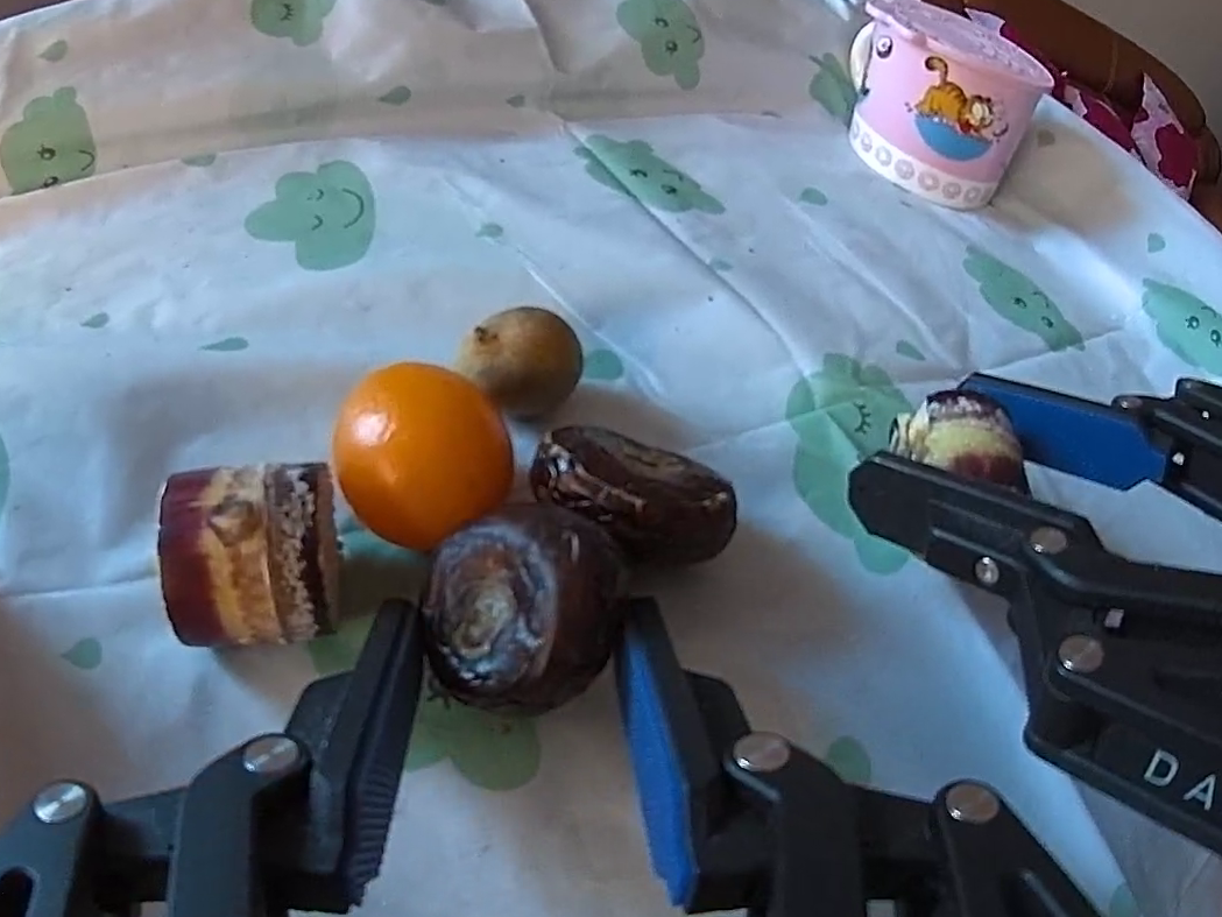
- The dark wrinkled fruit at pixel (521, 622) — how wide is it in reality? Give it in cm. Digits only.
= 3.2
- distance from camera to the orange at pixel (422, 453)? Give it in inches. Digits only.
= 5.1
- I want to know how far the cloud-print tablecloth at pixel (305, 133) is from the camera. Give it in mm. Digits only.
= 258
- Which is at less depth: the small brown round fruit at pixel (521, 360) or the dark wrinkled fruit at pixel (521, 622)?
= dark wrinkled fruit
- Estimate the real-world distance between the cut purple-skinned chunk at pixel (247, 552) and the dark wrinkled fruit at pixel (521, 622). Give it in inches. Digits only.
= 1.8
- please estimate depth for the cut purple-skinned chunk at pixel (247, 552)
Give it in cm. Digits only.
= 10.8
